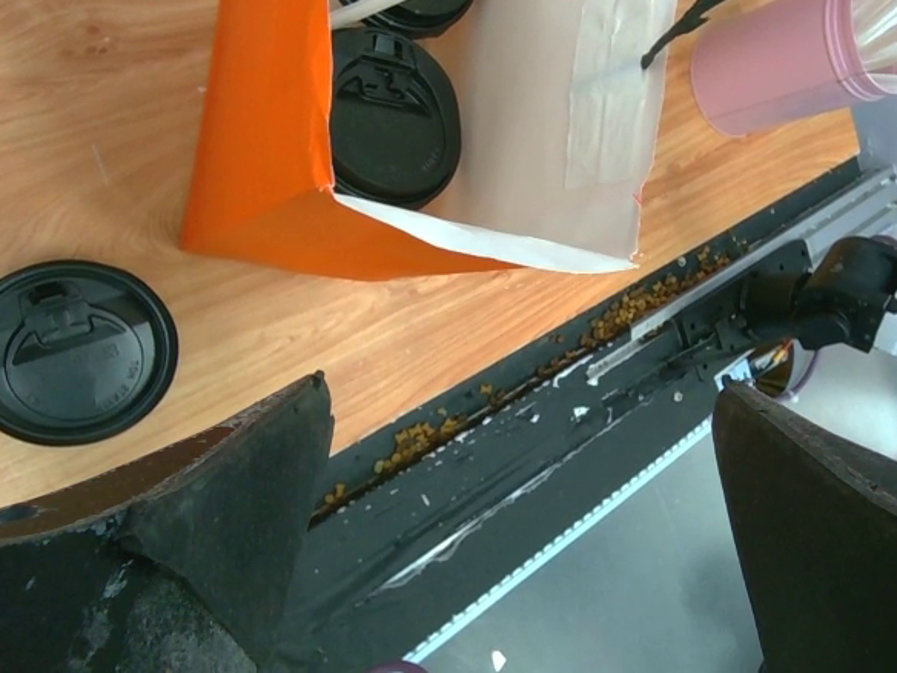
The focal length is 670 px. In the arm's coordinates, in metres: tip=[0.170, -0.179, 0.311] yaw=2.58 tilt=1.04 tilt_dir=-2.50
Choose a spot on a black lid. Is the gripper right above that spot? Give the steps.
Black lid: at (66, 338)
Spot straight below the gripper: (258, 353)
Gap right in the picture ≈ -0.097 m
Gap up in the picture ≈ 0.008 m
Picture right, in the arm's axes = (cos(yaw), sin(yaw)) = (cos(2.58), sin(2.58)) = (-0.846, 0.533)
Picture up, in the arm's axes = (-sin(yaw), cos(yaw)) = (-0.533, -0.846)
Move = gap right · picture right + gap up · picture up = -0.097 · (-0.846, 0.533) + 0.008 · (-0.533, -0.846) = (0.078, -0.058) m
Goal = tip + move = (0.170, -0.179) + (0.078, -0.058) = (0.248, -0.237) m
Length of the move = √(0.078² + (-0.058)²) = 0.097 m
Lined up (within 0.02 m)? 0.097 ≥ 0.02, so no
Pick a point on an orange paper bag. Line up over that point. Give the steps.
Orange paper bag: at (558, 97)
Spot straight below the gripper: (258, 353)
Gap right in the picture ≈ 0.073 m
Gap up in the picture ≈ 0.111 m
Picture right, in the arm's axes = (cos(yaw), sin(yaw)) = (cos(2.58), sin(2.58)) = (-0.846, 0.533)
Picture up, in the arm's axes = (-sin(yaw), cos(yaw)) = (-0.533, -0.846)
Move = gap right · picture right + gap up · picture up = 0.073 · (-0.846, 0.533) + 0.111 · (-0.533, -0.846) = (-0.121, -0.055) m
Goal = tip + move = (0.170, -0.179) + (-0.121, -0.055) = (0.049, -0.234) m
Length of the move = √((-0.121)² + (-0.055)²) = 0.133 m
Lined up before moving (within 0.02 m)? 0.133 ≥ 0.02, so no
